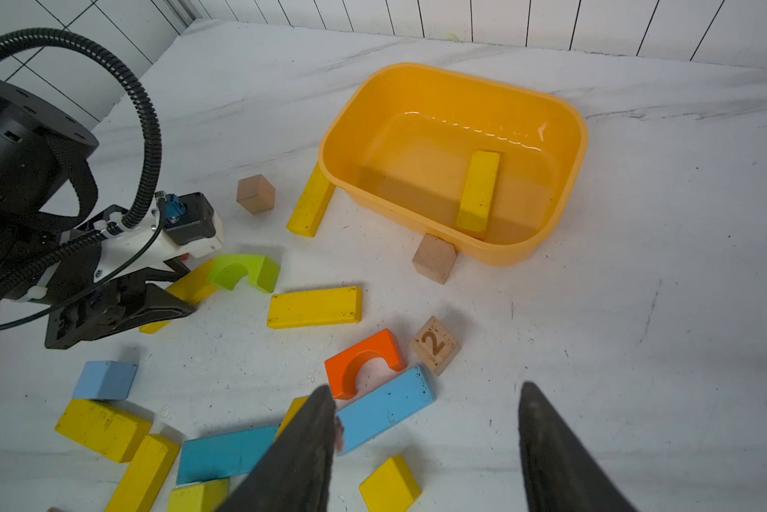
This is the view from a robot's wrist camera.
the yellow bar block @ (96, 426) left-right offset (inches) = 12 to the left
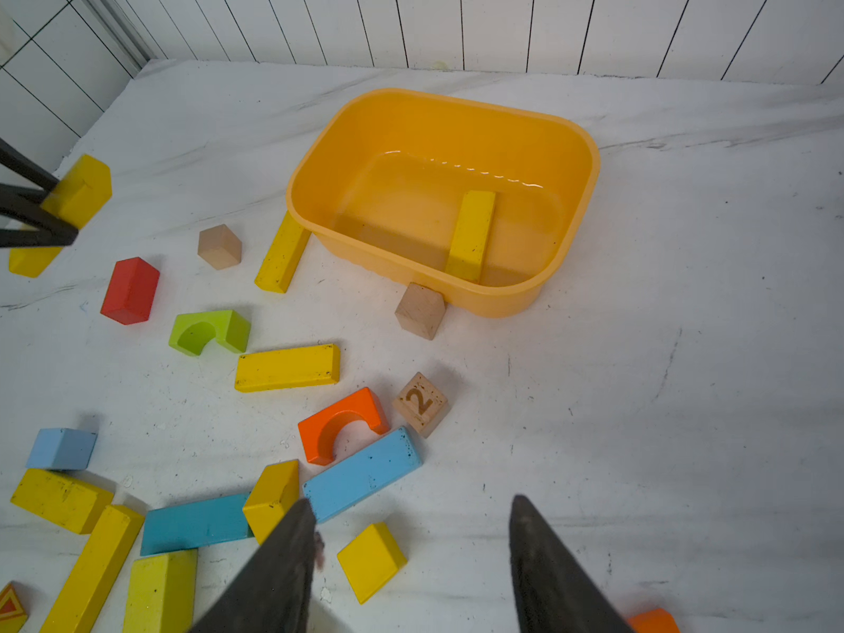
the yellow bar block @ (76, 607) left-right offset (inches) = 10 to the left
